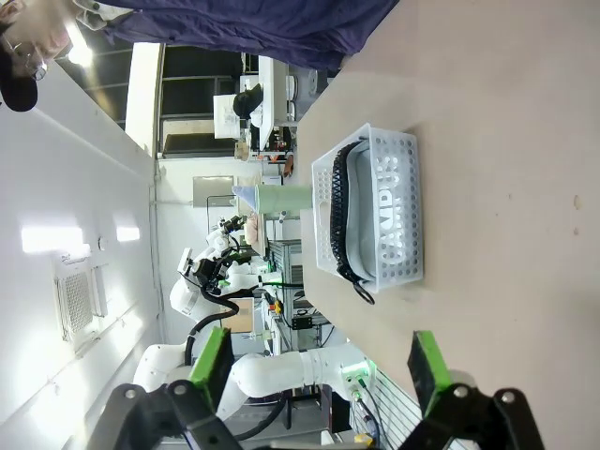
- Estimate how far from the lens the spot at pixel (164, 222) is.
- Roughly 553.2 cm from the viewpoint.
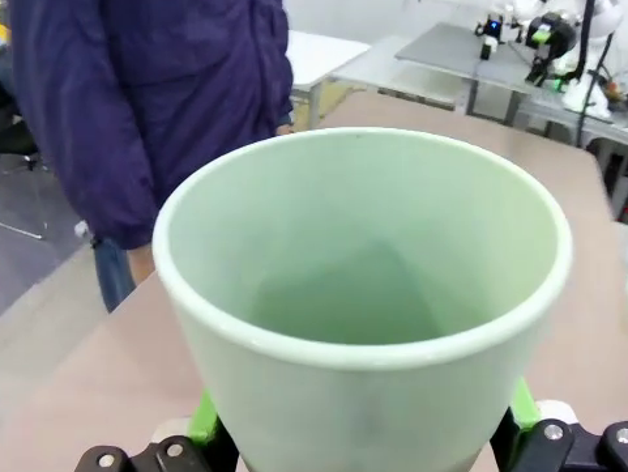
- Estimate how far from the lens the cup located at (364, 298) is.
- Roughly 14.3 cm from the viewpoint.
